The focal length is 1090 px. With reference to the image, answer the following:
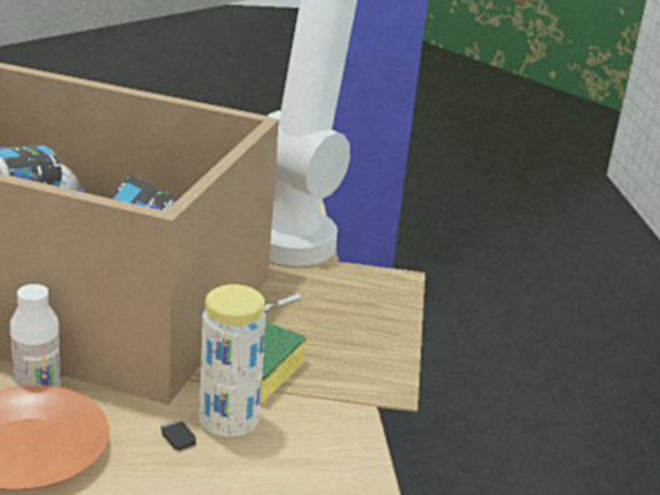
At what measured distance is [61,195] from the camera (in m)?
1.07

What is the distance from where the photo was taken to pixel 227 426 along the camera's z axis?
1.10 m

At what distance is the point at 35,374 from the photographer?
1125mm

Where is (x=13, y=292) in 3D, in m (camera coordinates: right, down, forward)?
(-0.336, 0.048, 1.150)

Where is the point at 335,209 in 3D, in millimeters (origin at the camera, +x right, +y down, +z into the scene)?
(14, -92, 2680)

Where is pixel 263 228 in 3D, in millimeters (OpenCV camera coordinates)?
(-82, -23, 1337)

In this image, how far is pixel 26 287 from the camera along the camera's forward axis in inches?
43.76

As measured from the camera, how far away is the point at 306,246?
1422mm

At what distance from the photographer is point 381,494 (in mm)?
1060

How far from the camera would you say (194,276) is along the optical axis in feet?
3.74

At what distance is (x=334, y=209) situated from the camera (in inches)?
105.48

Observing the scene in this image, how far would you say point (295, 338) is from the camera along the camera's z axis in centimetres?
121.9
